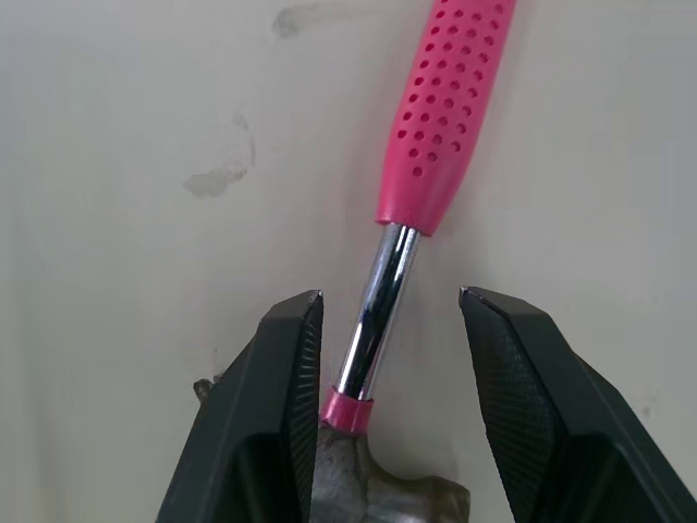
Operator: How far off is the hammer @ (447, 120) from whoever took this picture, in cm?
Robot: Looks like 10.8 centimetres.
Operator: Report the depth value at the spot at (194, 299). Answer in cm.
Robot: 12.2 centimetres from the camera.
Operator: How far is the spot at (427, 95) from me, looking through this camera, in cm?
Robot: 11.0 centimetres or so.
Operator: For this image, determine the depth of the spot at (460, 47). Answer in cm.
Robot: About 11.1 centimetres from the camera.
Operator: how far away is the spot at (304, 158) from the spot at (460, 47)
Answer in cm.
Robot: That's roughly 5.1 centimetres.
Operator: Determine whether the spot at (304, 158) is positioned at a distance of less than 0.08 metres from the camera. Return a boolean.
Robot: false
